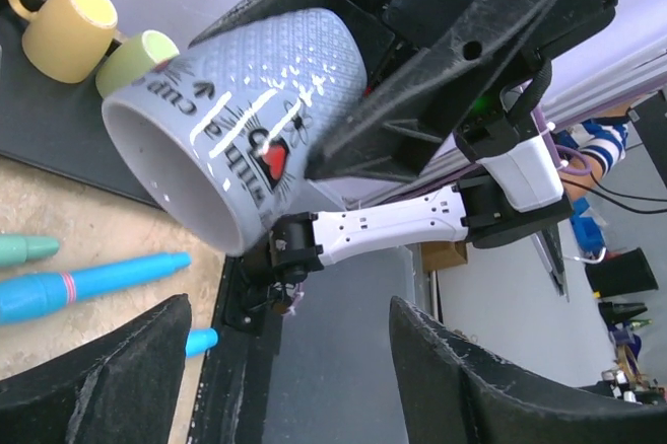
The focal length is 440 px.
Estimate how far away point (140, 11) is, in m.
0.658
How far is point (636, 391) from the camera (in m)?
0.911
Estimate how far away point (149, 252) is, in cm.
56.3
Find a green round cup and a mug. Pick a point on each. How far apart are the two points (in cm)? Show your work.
Green round cup: pixel (148, 48), depth ≈ 54.2 cm
Mug: pixel (67, 35), depth ≈ 49.6 cm
Gap in the image plane ≈ 7.7 cm
Depth gap = 54.2 - 49.6 = 4.6 cm
Straight-line distance = sqrt(gap in the image plane^2 + depth gap^2) = sqrt(7.7^2 + 4.6^2) = 9.0 cm
